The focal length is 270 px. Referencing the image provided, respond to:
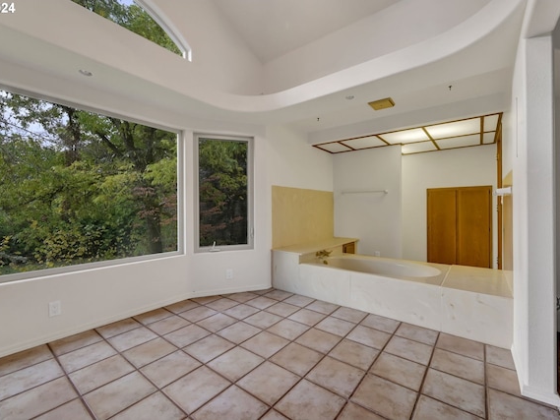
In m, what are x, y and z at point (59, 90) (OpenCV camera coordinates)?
(-1.97, -1.06, 2.44)

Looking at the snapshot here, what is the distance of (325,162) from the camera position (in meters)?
5.08

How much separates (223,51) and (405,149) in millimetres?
3469

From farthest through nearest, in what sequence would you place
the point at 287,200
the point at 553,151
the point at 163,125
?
the point at 287,200
the point at 163,125
the point at 553,151

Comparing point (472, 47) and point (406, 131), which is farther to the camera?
point (406, 131)

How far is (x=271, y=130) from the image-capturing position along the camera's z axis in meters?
3.85

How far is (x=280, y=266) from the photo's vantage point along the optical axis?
12.3 feet

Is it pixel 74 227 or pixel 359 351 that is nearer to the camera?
pixel 359 351

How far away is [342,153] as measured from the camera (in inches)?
203

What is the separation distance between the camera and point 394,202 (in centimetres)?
463

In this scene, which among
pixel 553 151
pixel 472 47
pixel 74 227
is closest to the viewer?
pixel 553 151

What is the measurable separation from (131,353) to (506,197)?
3.70 meters

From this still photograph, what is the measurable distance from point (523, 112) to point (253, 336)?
2.60 meters

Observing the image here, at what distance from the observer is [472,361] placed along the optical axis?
1993mm

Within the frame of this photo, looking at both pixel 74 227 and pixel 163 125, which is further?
pixel 163 125

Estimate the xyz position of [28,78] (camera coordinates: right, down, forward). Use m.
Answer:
(-2.10, -1.10, 2.28)

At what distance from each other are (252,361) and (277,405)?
49 cm

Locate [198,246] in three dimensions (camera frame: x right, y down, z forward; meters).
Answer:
(-1.07, 0.48, 3.55)

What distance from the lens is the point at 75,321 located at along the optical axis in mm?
2546

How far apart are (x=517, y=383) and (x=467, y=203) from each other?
3936 mm

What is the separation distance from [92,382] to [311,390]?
1.48 metres

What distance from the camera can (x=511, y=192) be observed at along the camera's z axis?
84.5 inches

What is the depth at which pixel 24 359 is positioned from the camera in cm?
214
